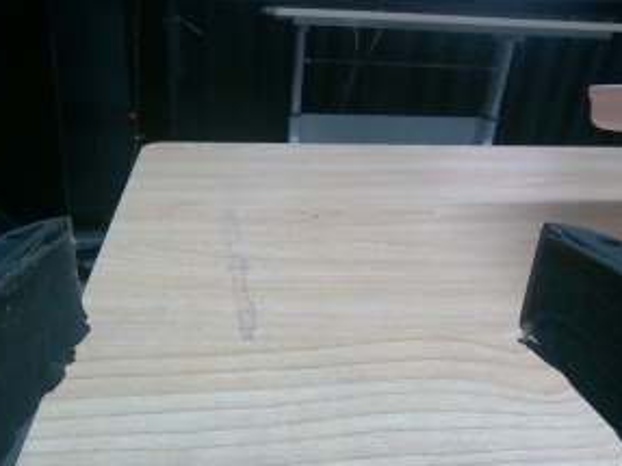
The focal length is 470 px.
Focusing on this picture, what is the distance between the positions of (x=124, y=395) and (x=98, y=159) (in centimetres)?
92.9

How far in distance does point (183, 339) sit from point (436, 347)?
0.118m

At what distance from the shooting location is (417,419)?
188mm

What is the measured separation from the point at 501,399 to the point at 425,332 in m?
0.046

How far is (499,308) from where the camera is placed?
26.3cm

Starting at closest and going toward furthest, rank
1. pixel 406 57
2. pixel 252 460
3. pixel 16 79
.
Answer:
pixel 252 460 < pixel 16 79 < pixel 406 57

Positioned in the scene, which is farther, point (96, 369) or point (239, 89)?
point (239, 89)

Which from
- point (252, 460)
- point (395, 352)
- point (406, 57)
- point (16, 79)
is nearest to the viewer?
point (252, 460)

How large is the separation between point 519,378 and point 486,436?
1.63 inches

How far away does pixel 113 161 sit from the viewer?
100.2 cm

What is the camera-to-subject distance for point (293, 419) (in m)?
0.180

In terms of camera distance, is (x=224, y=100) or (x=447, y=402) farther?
(x=224, y=100)

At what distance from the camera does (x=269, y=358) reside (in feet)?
0.687

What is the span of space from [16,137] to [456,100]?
1021 millimetres

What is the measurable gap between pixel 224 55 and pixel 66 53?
341 mm

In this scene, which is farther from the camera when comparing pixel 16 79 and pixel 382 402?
pixel 16 79

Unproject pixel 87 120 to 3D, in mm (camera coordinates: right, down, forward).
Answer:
(-471, -238, 941)

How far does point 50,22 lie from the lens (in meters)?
0.829

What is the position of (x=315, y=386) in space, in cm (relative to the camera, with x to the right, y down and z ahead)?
(0.1, 6.3, 19.6)

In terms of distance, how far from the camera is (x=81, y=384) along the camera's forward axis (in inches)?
7.10

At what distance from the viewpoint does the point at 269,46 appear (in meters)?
1.075

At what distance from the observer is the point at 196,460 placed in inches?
6.23

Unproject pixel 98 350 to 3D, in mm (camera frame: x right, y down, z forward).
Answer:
(-94, 52, 200)
